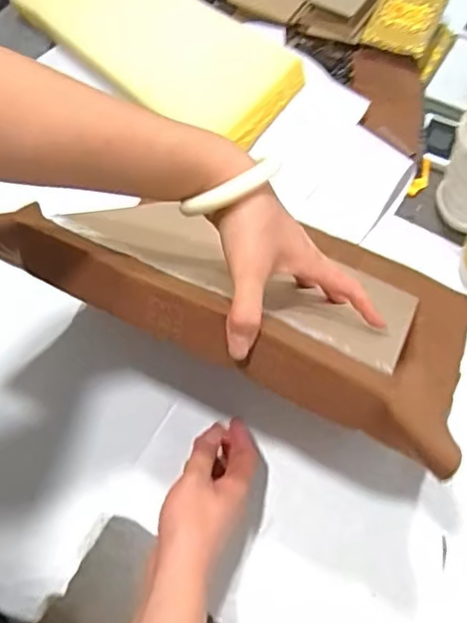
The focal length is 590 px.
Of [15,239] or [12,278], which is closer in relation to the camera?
[15,239]

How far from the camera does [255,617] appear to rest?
1.852ft

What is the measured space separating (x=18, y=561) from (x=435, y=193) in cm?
59.3

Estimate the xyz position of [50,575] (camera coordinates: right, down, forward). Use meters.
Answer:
(-0.168, 0.241, 0.600)

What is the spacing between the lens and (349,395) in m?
0.40

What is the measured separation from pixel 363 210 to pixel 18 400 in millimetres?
448

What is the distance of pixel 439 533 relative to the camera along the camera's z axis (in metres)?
0.57

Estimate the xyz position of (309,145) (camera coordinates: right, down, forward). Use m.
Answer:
(0.099, -0.216, 0.737)

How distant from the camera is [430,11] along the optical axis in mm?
740

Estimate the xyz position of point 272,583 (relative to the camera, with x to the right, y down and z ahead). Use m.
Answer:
(0.038, 0.244, 0.572)

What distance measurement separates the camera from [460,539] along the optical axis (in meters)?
0.56

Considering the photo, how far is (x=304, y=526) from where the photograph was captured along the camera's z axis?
58.9 centimetres

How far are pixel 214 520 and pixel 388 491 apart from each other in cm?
19.8

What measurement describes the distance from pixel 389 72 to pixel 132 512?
61.0 centimetres

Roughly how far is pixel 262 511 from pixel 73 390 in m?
0.24

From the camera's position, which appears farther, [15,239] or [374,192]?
[374,192]

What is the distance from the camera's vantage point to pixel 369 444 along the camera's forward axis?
24.15 inches

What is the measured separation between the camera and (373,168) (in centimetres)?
70.4

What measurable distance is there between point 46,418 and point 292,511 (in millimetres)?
280

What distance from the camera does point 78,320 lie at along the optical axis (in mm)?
693

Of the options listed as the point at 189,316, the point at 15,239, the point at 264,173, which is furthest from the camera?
the point at 15,239

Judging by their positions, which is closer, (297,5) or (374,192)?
(374,192)

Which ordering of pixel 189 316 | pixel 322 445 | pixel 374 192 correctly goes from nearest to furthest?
pixel 189 316 → pixel 322 445 → pixel 374 192
